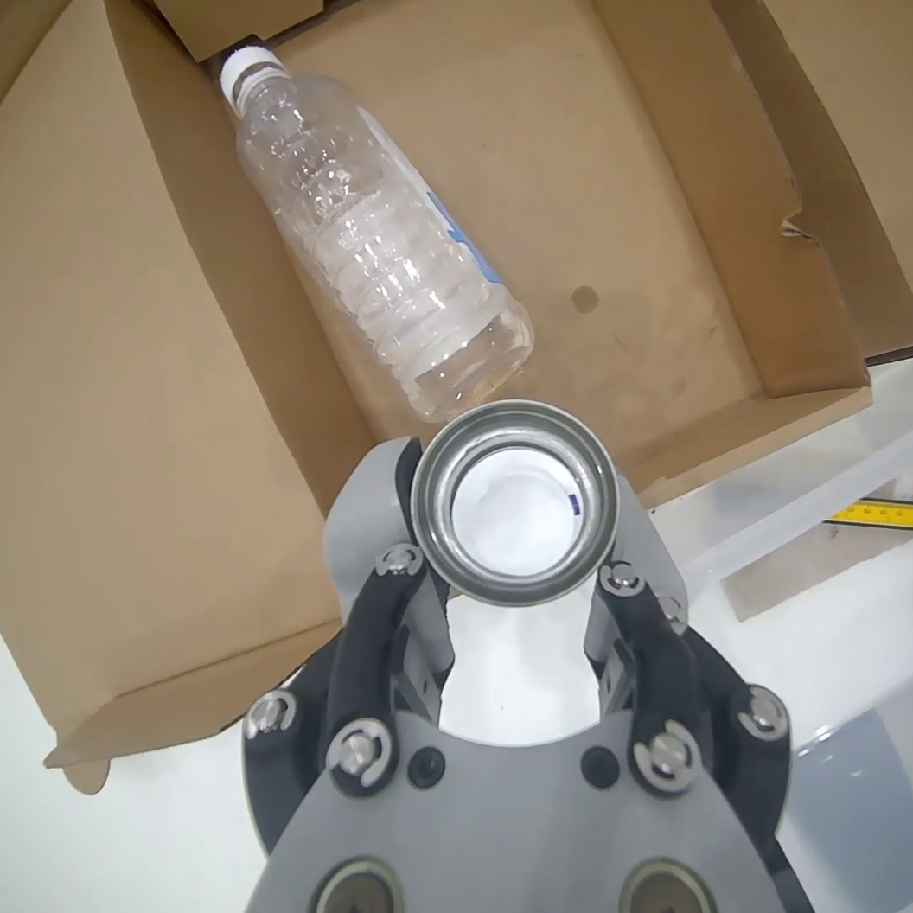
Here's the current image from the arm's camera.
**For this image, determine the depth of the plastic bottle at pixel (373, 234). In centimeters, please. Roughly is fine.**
around 16cm

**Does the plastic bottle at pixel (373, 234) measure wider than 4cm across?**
yes

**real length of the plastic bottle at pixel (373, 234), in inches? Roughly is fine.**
around 7in

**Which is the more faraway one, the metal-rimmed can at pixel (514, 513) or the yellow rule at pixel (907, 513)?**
the yellow rule

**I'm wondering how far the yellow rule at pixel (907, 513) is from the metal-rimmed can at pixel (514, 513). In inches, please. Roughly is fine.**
around 10in

